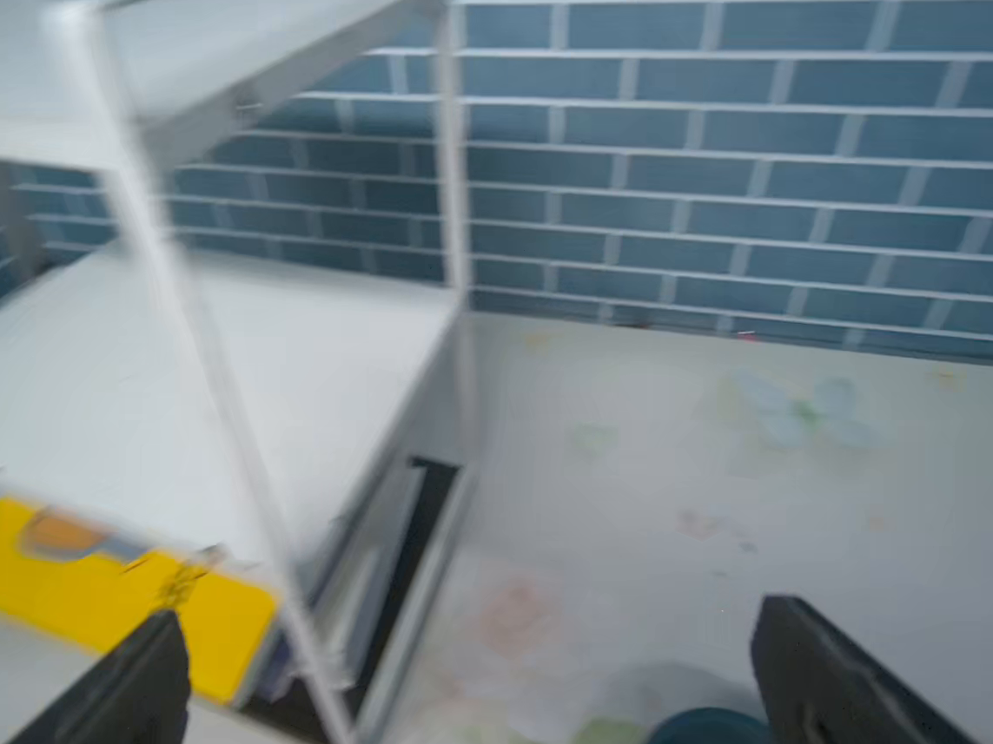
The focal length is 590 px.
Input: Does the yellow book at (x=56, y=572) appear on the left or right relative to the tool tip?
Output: left
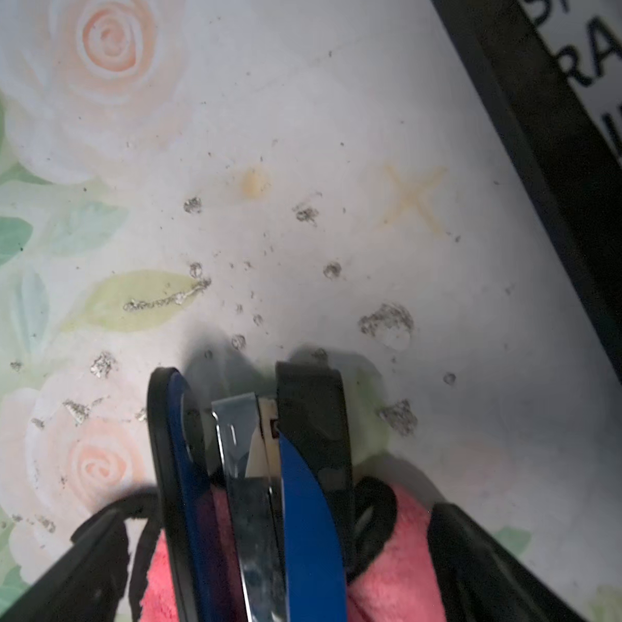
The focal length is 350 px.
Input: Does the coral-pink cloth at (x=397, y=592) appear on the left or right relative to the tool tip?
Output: right
